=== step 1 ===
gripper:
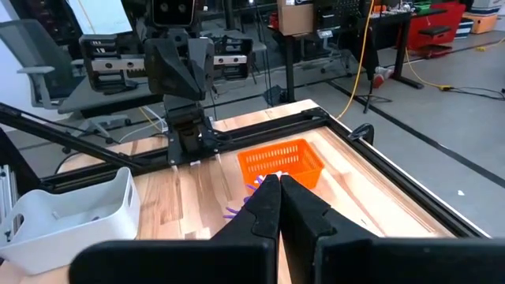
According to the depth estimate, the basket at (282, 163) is 23 inches from the camera.
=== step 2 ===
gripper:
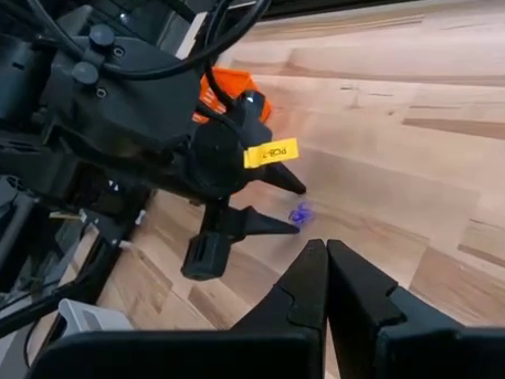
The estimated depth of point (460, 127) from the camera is 11 inches.
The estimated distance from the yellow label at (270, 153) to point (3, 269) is 37 inches.
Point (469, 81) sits 11 inches from the camera.
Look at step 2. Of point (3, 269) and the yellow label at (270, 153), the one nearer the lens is the yellow label at (270, 153).
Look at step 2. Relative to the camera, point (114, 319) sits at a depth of 20 inches.
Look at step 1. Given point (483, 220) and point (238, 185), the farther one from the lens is point (483, 220).
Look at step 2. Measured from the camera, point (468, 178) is 10 inches away.
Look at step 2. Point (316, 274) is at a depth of 3 inches.
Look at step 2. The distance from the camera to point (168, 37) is 129 inches.
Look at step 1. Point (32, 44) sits 86 inches from the camera.
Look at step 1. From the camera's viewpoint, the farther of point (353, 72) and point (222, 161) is point (353, 72).
